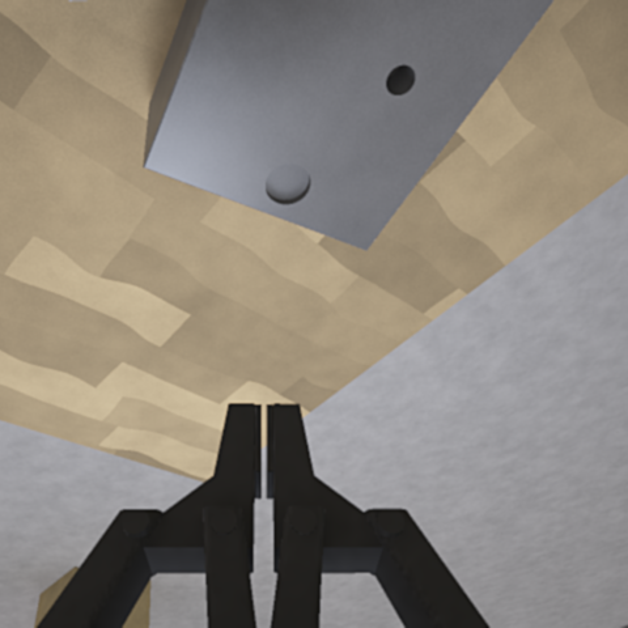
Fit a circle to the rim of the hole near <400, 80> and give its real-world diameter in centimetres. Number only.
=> 1
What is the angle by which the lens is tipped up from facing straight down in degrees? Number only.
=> 45
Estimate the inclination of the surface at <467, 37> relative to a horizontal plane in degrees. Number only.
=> 0
